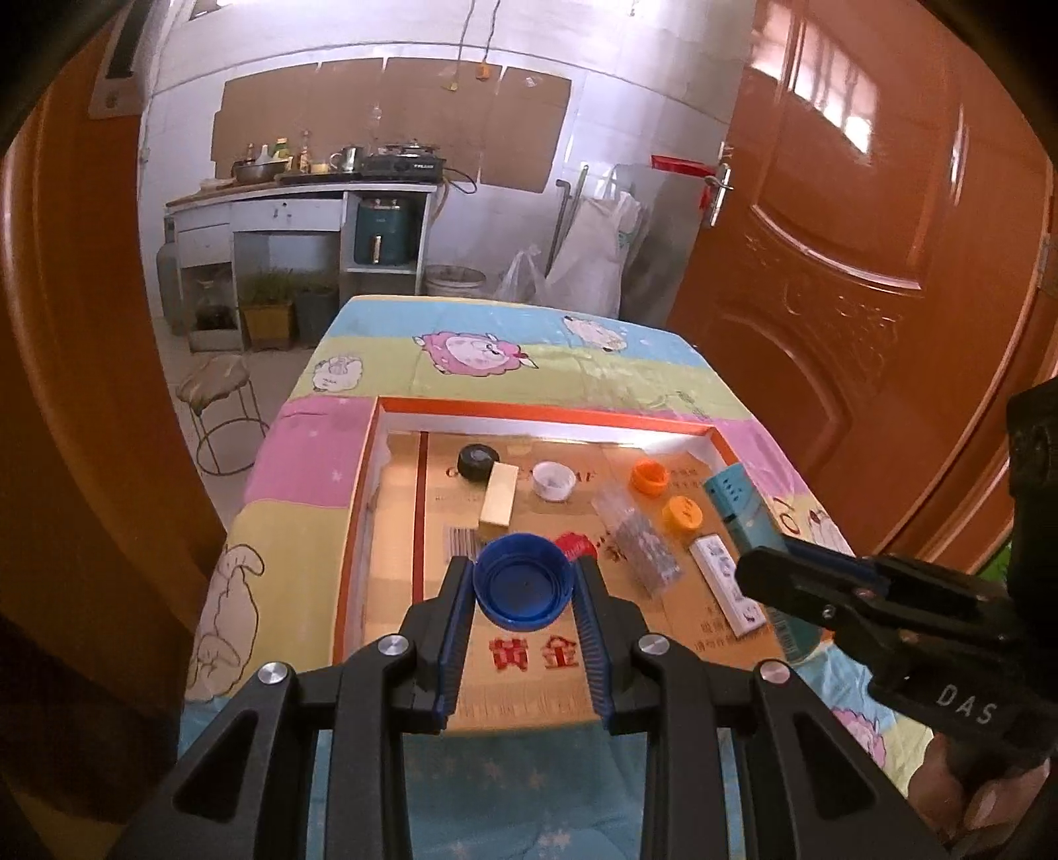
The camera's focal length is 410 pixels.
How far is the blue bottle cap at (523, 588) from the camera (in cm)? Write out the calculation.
Actual span ≈ 3.1 cm
Edge pixels: (523, 533), (523, 632)
Apparent span = 632 - 533 = 99 px
Distance = focal length * actual span / apparent span = 410 * 3.1 / 99 = 12.8 cm
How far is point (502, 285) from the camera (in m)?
1.23
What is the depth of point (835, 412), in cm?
56.0
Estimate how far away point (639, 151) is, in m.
1.58
